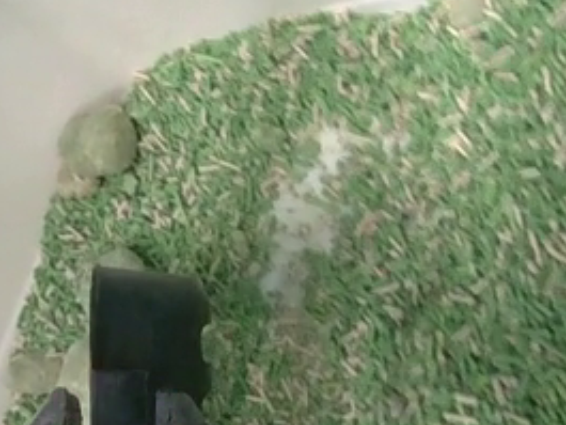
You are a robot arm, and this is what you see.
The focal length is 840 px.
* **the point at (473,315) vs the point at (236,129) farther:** The point at (236,129).
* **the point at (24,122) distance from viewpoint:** 32.3 centimeters.
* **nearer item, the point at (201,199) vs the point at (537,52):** The point at (537,52).
